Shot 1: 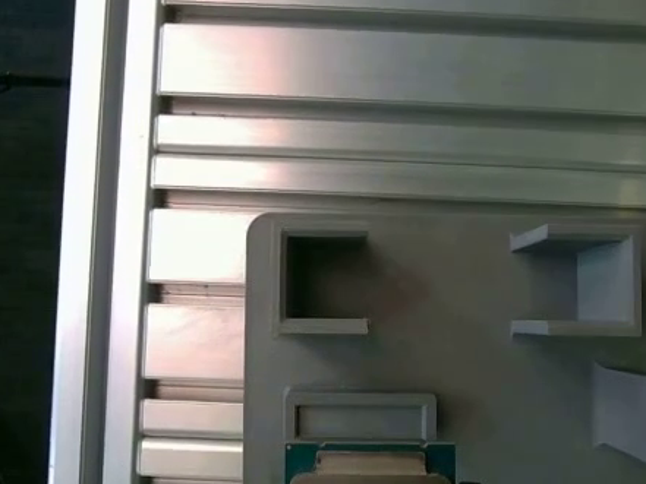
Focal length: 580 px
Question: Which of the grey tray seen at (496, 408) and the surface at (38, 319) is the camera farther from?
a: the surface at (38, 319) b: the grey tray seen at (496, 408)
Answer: a

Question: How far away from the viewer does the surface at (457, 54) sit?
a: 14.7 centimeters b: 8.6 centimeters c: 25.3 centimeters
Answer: c

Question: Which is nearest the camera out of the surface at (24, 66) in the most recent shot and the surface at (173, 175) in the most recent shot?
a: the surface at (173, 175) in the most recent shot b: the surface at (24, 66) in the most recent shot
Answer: a

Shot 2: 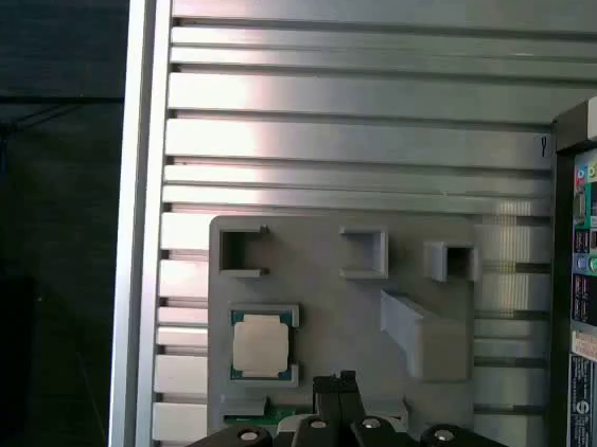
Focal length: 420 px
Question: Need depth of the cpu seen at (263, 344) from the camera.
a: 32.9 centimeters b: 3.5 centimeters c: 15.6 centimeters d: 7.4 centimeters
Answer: a

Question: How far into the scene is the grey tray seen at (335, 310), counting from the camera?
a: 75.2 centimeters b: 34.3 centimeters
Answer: b

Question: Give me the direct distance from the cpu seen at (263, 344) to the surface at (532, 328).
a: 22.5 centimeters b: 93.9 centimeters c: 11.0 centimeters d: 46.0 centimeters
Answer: a

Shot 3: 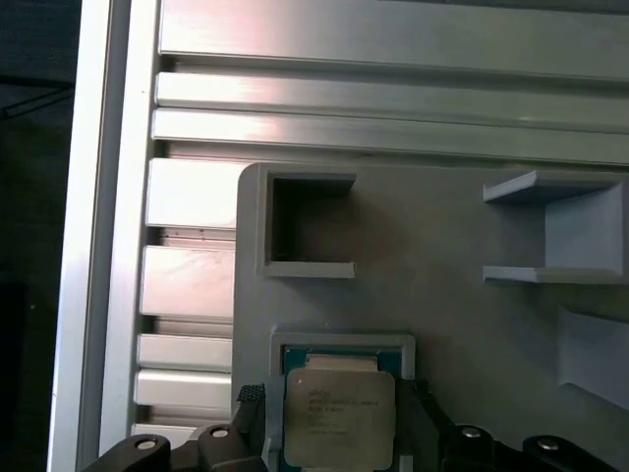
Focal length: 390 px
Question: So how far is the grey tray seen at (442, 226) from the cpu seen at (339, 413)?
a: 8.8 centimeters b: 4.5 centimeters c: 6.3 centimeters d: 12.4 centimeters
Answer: a

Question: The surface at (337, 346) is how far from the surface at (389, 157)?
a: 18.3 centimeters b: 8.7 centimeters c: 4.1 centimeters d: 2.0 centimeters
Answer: b

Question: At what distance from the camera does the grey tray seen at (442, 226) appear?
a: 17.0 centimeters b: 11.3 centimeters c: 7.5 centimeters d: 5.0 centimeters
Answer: a

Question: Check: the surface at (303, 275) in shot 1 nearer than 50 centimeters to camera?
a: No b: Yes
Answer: b

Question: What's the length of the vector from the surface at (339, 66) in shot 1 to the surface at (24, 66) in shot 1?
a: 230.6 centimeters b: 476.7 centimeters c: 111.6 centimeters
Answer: c

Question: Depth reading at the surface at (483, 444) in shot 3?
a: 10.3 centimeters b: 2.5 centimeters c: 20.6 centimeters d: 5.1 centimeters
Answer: a

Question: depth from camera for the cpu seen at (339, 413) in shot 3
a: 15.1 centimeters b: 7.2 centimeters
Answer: a

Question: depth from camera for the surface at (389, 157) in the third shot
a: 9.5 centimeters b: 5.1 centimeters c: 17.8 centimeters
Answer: c

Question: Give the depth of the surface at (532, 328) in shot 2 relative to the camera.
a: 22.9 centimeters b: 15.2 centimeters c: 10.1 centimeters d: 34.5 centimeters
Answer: d

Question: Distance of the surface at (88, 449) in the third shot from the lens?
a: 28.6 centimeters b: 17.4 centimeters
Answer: b

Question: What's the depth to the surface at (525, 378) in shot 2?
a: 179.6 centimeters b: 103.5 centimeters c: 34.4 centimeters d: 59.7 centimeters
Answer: c

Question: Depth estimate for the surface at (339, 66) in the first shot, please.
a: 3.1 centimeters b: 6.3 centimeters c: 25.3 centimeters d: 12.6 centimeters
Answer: c

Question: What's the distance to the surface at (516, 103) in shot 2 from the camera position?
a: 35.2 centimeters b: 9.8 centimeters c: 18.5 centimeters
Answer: a

